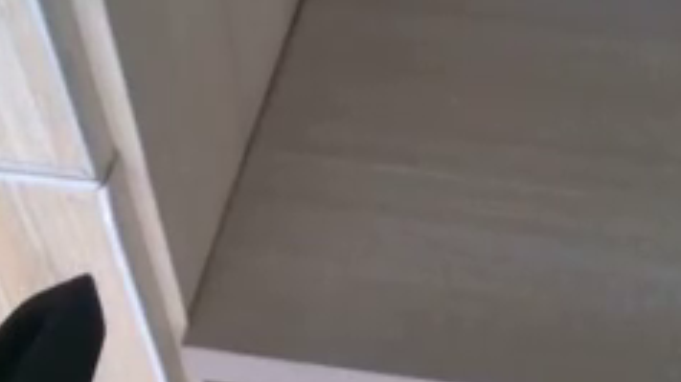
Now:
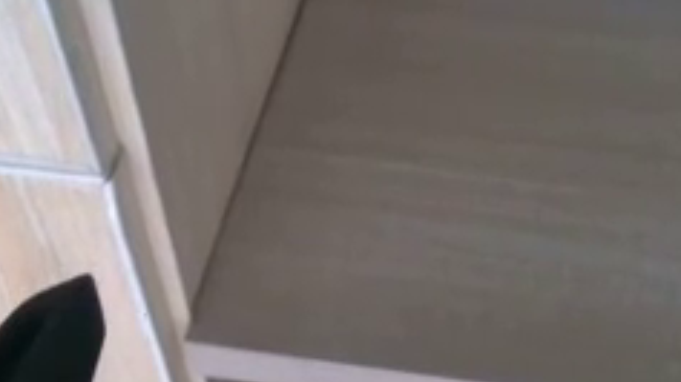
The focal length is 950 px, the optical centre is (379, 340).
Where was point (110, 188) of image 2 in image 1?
[105, 193]
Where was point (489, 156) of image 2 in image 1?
[488, 158]
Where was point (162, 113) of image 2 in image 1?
[158, 117]
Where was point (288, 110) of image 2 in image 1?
[286, 112]
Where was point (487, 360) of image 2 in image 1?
[485, 364]
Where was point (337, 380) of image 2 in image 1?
out of view
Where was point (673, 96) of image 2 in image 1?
[673, 97]
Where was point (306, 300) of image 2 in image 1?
[303, 303]
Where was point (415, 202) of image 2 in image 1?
[413, 205]
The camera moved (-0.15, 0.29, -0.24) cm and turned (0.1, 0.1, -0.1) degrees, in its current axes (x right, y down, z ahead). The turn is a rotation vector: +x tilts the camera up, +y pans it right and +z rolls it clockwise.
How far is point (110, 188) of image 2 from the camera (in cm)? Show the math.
In image 1: (105, 193)
Lens distortion: small
With the camera's turn undone = (105, 193) rotated by (-0.1, -0.1, 0.1) degrees = (104, 194)
Shift in x = 104 - 110 = -6 px, too small to triangulate
Estimated depth ≈ 35.3 cm
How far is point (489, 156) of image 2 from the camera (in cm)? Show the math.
In image 1: (488, 158)
Lens distortion: small
With the camera's turn undone = (488, 158) rotated by (-0.1, -0.1, 0.1) degrees = (487, 160)
Shift in y = 160 - 156 = 4 px, too small to triangulate
Estimated depth ≈ 51.5 cm
